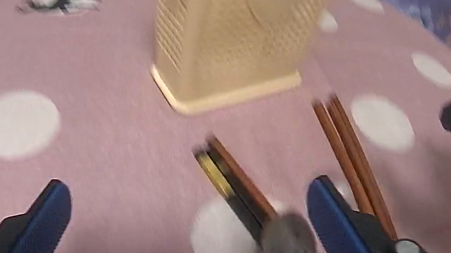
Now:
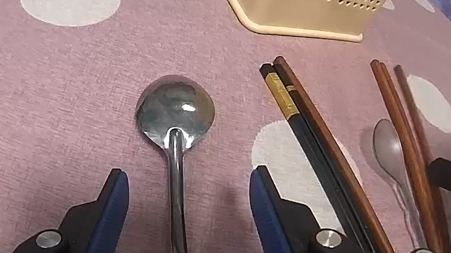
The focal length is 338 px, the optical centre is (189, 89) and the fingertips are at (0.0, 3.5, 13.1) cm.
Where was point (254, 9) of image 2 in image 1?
[179, 91]
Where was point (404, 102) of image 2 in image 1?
[348, 136]
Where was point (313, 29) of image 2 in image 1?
[244, 90]
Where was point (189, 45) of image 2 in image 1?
[125, 148]
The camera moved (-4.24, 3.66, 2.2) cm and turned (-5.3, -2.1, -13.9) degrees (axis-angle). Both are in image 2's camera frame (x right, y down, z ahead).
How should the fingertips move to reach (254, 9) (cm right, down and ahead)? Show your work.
Match in image 1: (179, 91)
Lens distortion: small
Without the rotation = (179, 91) rotated by (5.3, 2.1, 13.9) degrees = (195, 59)
Disparity in x = 195 - 254 = -59 px
Pixels from centre = 195 - 189 = 6 px
Depth = (focal length × move right - pixels from centre × move ahead) / disparity = (338 × (-4.24) - 6 × 2.2) / (-59) = (-1433.12 - 13.2) / (-59) = -1446.32 / (-59) = 24.5 cm
Right of the camera ≈ 4.8 cm
Down from the camera ≈ -6.0 cm
Offset = (right, down, depth) - fingertips = (4.8, -6.0, 24.5) - (0.0, 3.5, 13.1) = (4.8, -9.5, 11.4) cm
Would closing now pinch that exact spot? no
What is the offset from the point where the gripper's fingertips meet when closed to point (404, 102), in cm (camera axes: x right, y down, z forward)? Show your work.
Match in image 1: (348, 136)
Lens distortion: too large to triangulate
Depth by eye ≈ 24.1 cm
Right of the camera ≈ 17.9 cm
Down from the camera ≈ 1.1 cm
Offset = (right, down, depth) - fingertips = (17.9, 1.1, 24.1) - (0.0, 3.5, 13.1) = (17.9, -2.4, 11.0) cm
Would closing now pinch that exact spot? no
